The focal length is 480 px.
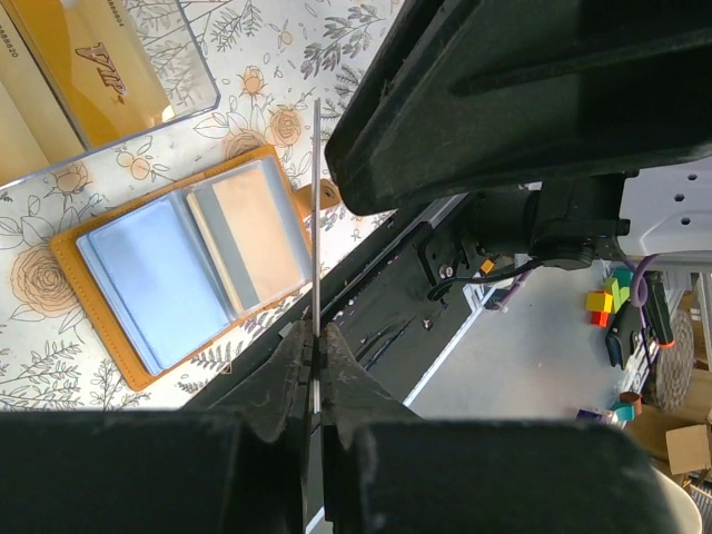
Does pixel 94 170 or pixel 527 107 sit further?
pixel 94 170

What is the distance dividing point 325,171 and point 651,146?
0.287 metres

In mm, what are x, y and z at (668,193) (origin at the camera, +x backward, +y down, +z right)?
(-377, -56, 235)

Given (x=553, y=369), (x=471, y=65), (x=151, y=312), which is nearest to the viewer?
(x=471, y=65)

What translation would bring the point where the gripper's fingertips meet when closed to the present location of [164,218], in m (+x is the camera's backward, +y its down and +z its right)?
(-0.134, -0.050, -0.103)

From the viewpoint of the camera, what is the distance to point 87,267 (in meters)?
0.255

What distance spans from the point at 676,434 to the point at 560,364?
9.019 feet

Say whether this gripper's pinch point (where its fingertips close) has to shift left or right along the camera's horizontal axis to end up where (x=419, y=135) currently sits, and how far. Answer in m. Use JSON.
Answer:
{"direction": "right", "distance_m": 0.027}

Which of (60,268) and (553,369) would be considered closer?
(60,268)

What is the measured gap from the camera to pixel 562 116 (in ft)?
0.361

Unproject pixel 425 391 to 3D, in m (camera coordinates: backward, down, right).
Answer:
(-0.471, 0.121, 0.067)

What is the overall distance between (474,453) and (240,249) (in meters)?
0.293

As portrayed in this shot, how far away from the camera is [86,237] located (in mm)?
251

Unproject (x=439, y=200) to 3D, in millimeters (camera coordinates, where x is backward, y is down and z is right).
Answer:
(-488, -66, 83)

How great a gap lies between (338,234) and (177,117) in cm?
15.4

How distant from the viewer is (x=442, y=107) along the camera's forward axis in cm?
10.4

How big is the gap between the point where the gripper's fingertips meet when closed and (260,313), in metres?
0.193

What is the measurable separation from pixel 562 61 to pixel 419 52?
29 mm

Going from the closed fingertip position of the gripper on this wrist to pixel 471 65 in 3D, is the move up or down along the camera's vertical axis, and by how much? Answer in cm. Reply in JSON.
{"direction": "up", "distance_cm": 6.2}

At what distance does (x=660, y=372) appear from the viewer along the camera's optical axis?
1499 mm

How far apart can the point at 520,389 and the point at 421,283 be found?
239 millimetres

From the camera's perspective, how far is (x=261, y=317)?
34.3 centimetres

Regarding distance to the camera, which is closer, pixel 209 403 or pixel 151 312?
pixel 151 312

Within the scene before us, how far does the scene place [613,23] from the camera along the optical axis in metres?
0.100

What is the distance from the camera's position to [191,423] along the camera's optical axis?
33 millimetres

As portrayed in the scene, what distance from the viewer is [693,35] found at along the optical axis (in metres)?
0.093

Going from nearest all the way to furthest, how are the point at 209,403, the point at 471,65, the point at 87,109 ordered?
1. the point at 471,65
2. the point at 87,109
3. the point at 209,403
